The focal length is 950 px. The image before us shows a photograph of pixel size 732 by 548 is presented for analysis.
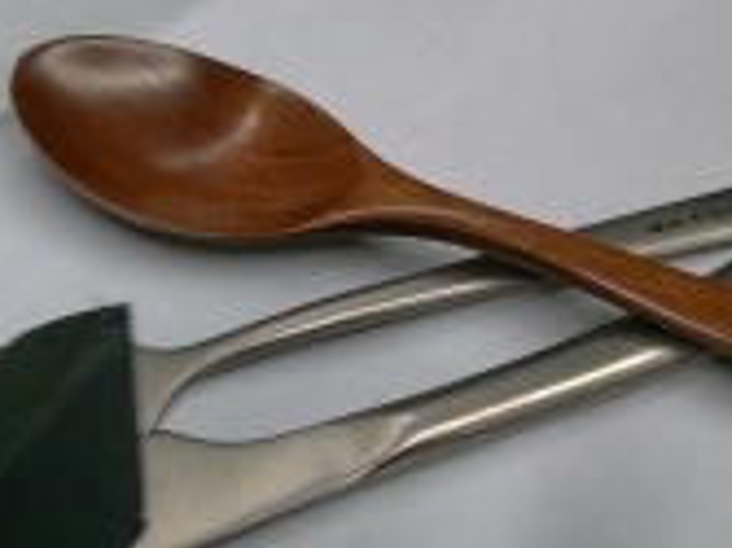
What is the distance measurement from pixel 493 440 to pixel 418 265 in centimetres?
3.9

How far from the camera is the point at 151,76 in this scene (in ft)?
0.591

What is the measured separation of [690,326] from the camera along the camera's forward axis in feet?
0.521

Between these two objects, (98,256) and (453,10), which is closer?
(98,256)

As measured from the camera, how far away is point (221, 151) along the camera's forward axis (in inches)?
6.86

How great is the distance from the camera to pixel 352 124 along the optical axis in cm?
20.1

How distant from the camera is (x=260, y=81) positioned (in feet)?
0.609

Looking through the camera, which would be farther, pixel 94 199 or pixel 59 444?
pixel 94 199

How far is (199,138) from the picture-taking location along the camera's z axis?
0.175 metres

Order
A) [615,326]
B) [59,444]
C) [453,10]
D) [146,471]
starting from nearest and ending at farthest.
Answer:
[59,444]
[146,471]
[615,326]
[453,10]

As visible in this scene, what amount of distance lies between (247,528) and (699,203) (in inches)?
4.40

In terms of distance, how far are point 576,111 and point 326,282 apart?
0.077 m

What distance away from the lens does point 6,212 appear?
6.92 inches

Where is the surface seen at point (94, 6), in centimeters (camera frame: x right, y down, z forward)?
(-6.1, -6.0, 21.7)

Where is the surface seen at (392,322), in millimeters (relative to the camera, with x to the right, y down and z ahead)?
(5, 8, 166)

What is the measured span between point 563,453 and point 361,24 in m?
0.117

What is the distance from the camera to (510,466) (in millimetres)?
152
